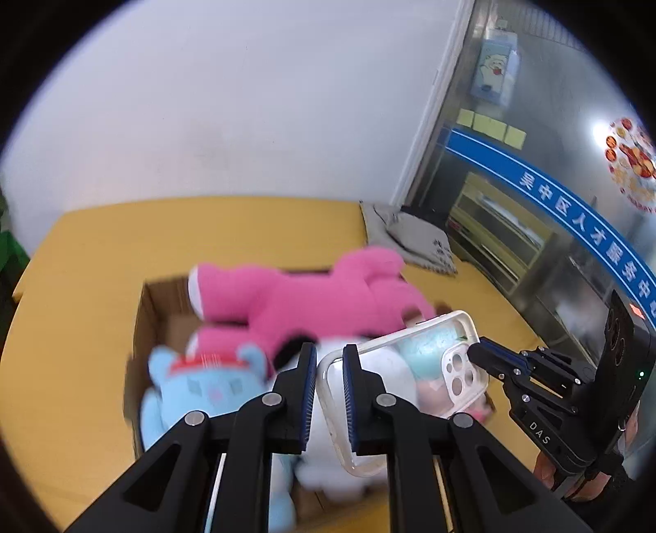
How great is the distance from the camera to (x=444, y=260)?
0.68 meters

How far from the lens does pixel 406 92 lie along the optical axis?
26.99 inches

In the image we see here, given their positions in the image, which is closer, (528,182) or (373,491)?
(373,491)

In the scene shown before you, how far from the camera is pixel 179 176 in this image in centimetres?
60.6

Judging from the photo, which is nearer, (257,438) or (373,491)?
(257,438)

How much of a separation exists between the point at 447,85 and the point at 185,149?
0.97 m

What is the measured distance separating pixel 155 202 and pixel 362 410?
2.452ft

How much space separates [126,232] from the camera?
0.44 metres

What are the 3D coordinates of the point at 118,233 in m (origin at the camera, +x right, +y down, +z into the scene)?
(-0.487, -0.113, 0.429)

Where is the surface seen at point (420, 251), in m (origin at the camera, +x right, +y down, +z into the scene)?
(0.259, -0.089, 0.678)

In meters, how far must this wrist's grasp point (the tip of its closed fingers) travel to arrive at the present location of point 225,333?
0.16

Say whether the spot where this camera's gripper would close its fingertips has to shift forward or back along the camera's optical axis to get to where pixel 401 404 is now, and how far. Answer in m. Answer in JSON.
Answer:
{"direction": "back", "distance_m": 0.056}

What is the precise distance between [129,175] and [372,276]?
735 millimetres

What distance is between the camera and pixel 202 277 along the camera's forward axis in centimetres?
28.1

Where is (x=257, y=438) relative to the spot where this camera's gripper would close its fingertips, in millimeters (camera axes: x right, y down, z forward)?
(-19, 8, -72)

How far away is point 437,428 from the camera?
6.6cm

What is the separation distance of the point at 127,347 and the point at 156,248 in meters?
0.24

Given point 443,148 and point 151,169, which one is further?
point 443,148

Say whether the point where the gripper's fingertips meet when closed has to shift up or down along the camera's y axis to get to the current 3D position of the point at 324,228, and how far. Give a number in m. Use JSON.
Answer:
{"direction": "up", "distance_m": 0.182}

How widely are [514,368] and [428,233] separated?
0.66m

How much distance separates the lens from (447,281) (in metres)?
0.65

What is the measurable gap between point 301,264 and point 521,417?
1.541 ft

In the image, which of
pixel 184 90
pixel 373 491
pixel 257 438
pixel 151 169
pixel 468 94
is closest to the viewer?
pixel 257 438

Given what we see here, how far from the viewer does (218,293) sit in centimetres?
28.5

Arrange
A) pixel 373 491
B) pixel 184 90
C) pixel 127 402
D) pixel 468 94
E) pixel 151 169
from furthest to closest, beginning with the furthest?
1. pixel 468 94
2. pixel 151 169
3. pixel 184 90
4. pixel 373 491
5. pixel 127 402

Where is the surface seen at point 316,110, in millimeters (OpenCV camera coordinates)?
(-36, -527, 646)

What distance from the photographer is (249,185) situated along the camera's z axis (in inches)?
28.82
